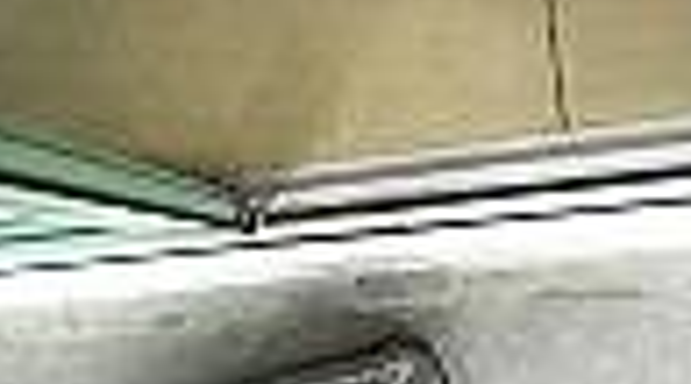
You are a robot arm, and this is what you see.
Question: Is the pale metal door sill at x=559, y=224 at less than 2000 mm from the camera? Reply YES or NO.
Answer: YES.

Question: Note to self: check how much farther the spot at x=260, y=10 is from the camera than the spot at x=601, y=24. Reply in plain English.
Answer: Looks like 211 mm.

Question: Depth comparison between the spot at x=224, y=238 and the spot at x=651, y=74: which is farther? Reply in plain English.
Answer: The spot at x=224, y=238 sits farther back.

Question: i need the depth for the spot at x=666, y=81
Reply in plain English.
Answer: The depth is 867 mm.

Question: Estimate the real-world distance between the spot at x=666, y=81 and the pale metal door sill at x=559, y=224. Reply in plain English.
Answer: About 257 mm, straight-line.

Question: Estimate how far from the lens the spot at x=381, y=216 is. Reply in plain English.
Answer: Roughly 1062 mm.

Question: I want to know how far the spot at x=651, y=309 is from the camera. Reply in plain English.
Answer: The spot at x=651, y=309 sits about 891 mm away.

